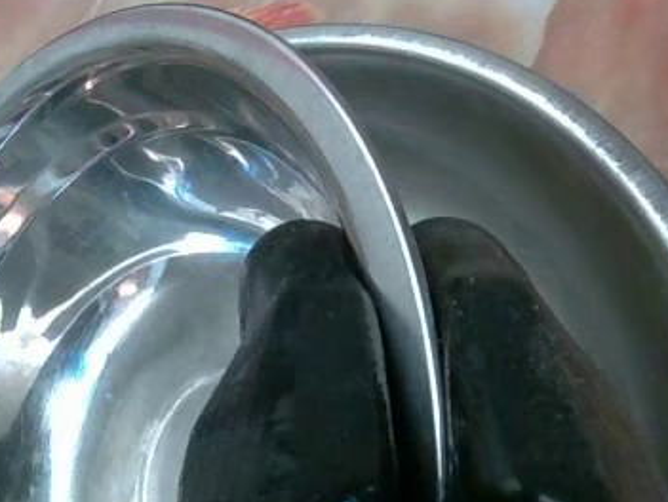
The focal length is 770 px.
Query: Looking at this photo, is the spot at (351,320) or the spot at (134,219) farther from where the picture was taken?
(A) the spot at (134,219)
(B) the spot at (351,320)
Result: (A) the spot at (134,219)
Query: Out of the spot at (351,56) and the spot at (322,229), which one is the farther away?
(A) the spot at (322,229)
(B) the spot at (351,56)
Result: (B) the spot at (351,56)
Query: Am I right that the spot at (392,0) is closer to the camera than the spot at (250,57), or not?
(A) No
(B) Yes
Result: (A) No
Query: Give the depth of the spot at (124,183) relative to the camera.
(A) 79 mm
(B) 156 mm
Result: (B) 156 mm
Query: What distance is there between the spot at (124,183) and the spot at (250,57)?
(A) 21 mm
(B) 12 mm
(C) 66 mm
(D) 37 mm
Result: (C) 66 mm
